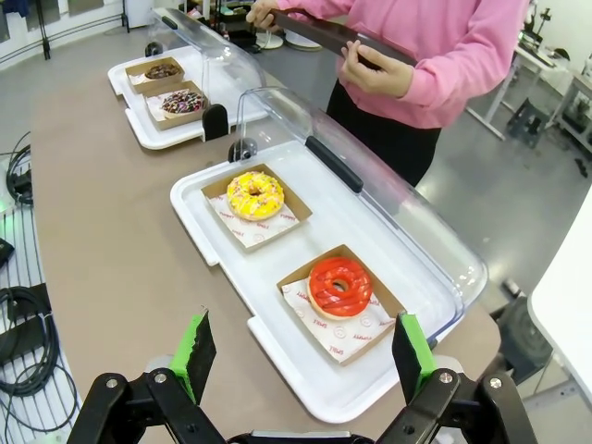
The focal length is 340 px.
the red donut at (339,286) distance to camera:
47.0 centimeters
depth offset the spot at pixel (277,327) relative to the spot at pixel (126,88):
-30.6 centimeters
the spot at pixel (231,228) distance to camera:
52.6 centimeters
